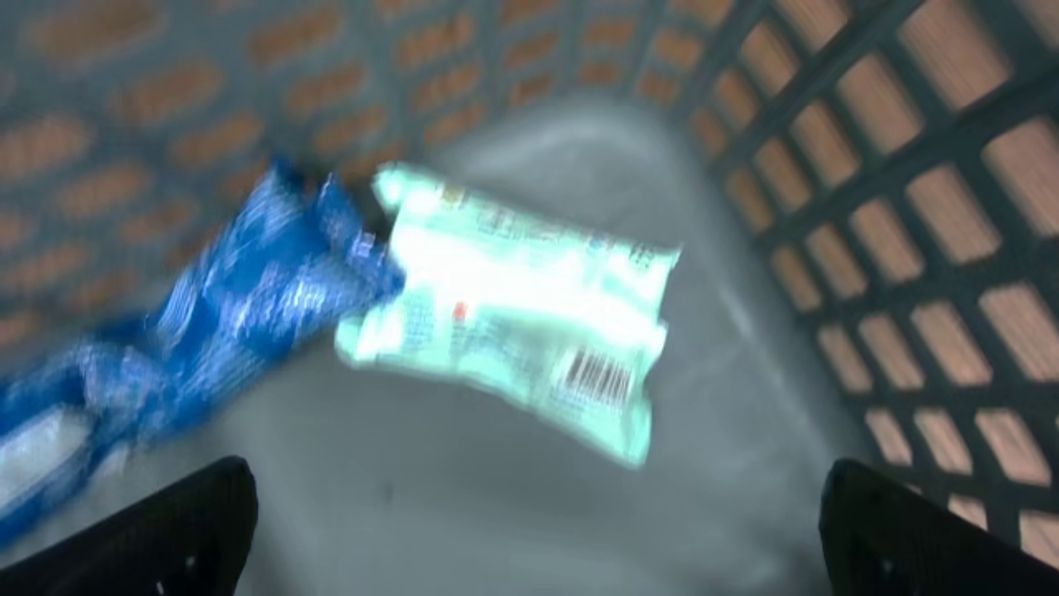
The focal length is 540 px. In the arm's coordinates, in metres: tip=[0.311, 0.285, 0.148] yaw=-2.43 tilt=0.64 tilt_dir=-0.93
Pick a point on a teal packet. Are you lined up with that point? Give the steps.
Teal packet: pixel (520, 317)
Spot straight below the gripper: (513, 437)
Gap right in the image ≈ 0.002 m
Gap up in the image ≈ 0.046 m
Image right, in the arm's axes = (cos(yaw), sin(yaw)) = (cos(-2.43), sin(-2.43)) = (-0.757, -0.653)
Image up, in the arm's axes = (-sin(yaw), cos(yaw)) = (0.653, -0.757)
Move = gap right * image right + gap up * image up = 0.002 * (-0.757, -0.653) + 0.046 * (0.653, -0.757) = (0.029, -0.036) m
Target = tip + move = (0.311, 0.285) + (0.029, -0.036) = (0.340, 0.249) m
Distance to move = sqrt(0.029^2 + (-0.036)^2) = 0.046 m
Lined up (within 0.02 m)? 0.046 >= 0.02, so no
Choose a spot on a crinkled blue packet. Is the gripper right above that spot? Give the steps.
Crinkled blue packet: pixel (295, 270)
Spot straight below the gripper: (513, 437)
Gap right in the image ≈ -0.077 m
Gap up in the image ≈ 0.058 m
Image right, in the arm's axes = (cos(yaw), sin(yaw)) = (cos(-2.43), sin(-2.43)) = (-0.757, -0.653)
Image up, in the arm's axes = (-sin(yaw), cos(yaw)) = (0.653, -0.757)
Move = gap right * image right + gap up * image up = -0.077 * (-0.757, -0.653) + 0.058 * (0.653, -0.757) = (0.096, 0.006) m
Target = tip + move = (0.311, 0.285) + (0.096, 0.006) = (0.407, 0.291) m
Distance to move = sqrt(0.096^2 + 0.006^2) = 0.096 m
Lined up (within 0.02 m)? 0.096 >= 0.02, so no
